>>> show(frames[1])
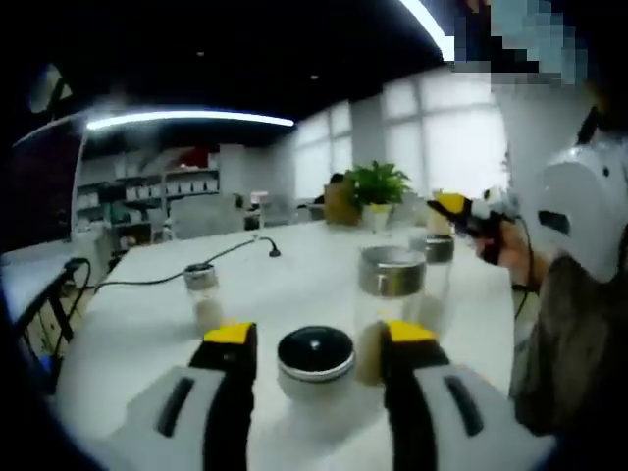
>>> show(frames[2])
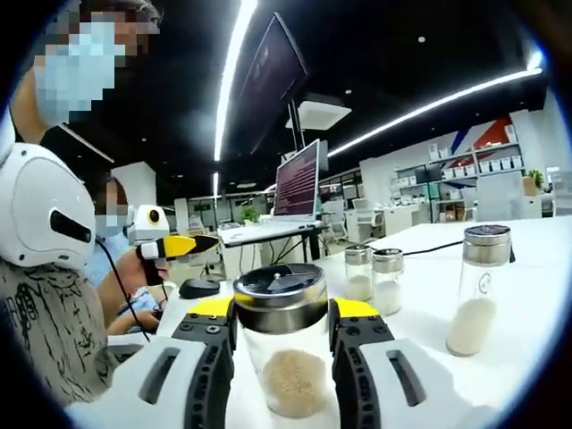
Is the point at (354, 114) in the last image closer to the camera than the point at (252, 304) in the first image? no
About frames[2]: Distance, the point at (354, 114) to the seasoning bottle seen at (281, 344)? 386.5cm
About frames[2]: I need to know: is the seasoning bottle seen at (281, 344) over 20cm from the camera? no
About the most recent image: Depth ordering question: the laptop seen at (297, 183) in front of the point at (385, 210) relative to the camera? yes
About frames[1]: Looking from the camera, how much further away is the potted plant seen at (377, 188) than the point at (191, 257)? 43.7cm
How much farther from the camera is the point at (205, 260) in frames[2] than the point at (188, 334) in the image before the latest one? 207.8cm
